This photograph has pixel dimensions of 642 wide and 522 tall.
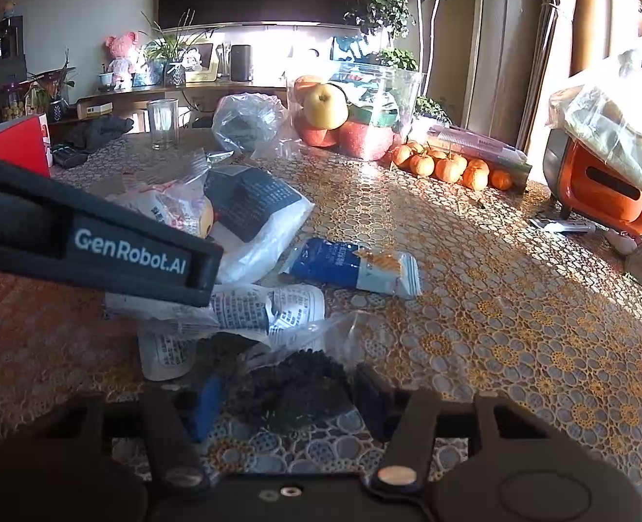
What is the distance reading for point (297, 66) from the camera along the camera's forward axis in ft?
1.85

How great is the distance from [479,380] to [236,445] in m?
0.14

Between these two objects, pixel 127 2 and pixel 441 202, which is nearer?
pixel 441 202

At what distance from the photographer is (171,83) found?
5.477 ft

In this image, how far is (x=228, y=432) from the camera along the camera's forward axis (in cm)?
14.5

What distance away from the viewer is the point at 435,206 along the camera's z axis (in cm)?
40.3

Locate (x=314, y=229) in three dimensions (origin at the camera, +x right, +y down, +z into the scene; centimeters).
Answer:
(-0.6, -2.8, 32.3)

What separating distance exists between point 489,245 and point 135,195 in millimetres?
314

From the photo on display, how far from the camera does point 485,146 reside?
517 millimetres

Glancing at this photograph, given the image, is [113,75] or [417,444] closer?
[417,444]

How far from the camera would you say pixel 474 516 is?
0.04m

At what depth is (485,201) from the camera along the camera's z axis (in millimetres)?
448

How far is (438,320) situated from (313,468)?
0.13 meters

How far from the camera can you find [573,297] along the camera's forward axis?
0.27 metres

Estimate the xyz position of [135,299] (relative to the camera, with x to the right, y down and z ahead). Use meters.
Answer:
(-0.090, 0.018, 0.159)

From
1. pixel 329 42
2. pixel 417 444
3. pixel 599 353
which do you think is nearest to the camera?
pixel 417 444

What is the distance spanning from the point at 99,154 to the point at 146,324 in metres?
0.50

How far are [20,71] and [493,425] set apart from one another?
3107 millimetres

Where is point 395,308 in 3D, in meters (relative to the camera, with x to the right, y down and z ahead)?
(0.050, 0.031, 0.236)

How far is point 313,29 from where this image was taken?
1677mm

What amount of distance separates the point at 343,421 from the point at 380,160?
1.467ft

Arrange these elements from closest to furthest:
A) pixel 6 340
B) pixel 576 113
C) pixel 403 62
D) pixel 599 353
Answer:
1. pixel 6 340
2. pixel 599 353
3. pixel 576 113
4. pixel 403 62
